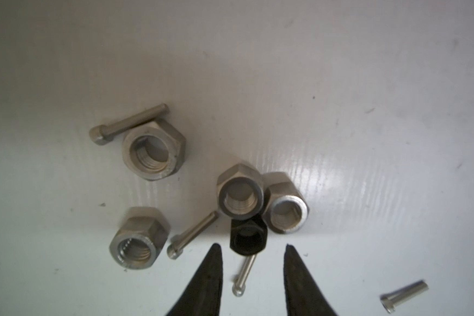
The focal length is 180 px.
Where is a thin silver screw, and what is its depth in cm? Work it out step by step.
Position in the image: (102, 133)
Edge pixels: (91, 138), (168, 112)
Size in pixels = √((168 - 91)² + (138 - 112)²) = 81 px
Actual size ≈ 3.5 cm
Distance = focal length × actual size / size in pixels = 180 × 3.5 / 81 = 7.8 cm
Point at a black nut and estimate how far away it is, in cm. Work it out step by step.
Position in the image: (247, 230)
Edge pixels: (230, 235), (267, 235)
Size in pixels = 267 - 230 = 37 px
Actual size ≈ 2.0 cm
Distance = focal length × actual size / size in pixels = 180 × 2.0 / 37 = 9.7 cm
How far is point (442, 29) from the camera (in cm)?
8.5
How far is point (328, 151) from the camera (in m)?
0.099
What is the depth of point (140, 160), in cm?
8.5
